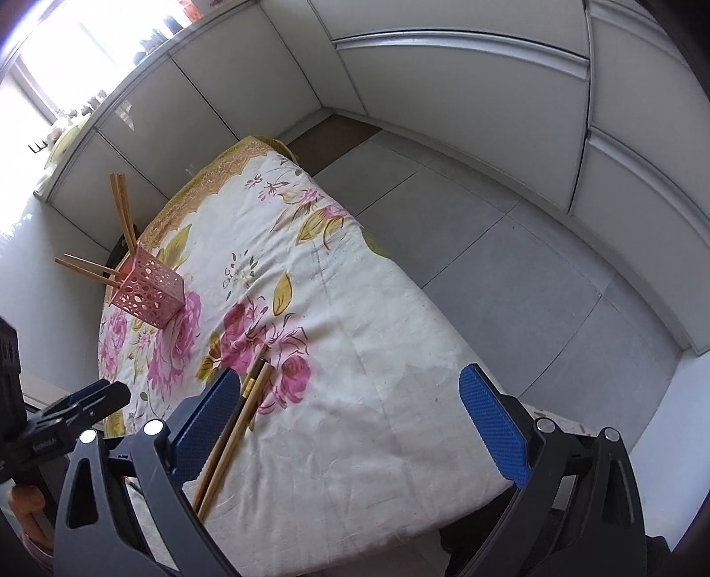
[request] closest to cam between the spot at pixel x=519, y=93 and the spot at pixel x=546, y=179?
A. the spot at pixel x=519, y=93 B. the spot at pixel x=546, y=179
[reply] A. the spot at pixel x=519, y=93
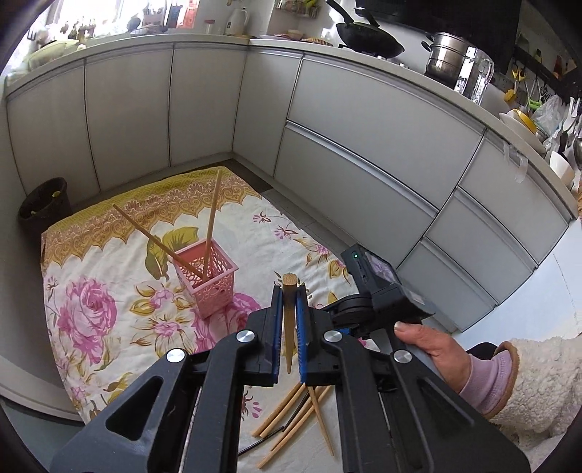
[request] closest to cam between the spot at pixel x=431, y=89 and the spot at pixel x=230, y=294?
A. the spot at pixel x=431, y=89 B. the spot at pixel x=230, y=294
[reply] B. the spot at pixel x=230, y=294
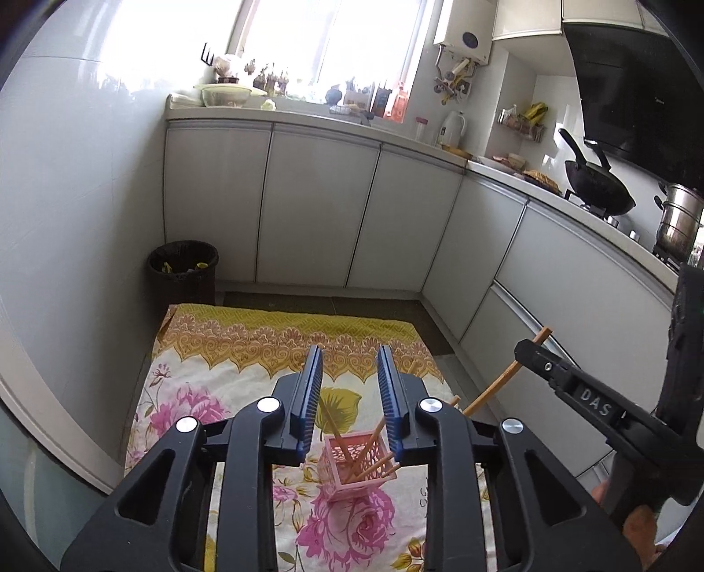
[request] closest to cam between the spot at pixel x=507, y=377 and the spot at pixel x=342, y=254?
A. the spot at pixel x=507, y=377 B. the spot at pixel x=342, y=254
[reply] A. the spot at pixel x=507, y=377
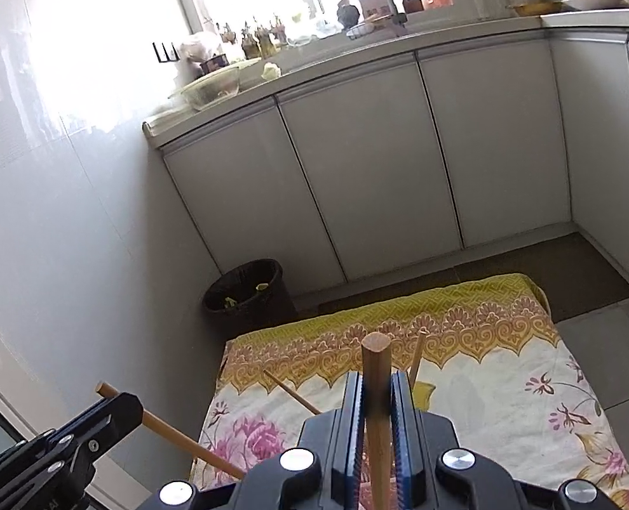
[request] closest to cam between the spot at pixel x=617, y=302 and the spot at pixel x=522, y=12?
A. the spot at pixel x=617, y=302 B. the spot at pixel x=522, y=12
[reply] A. the spot at pixel x=617, y=302
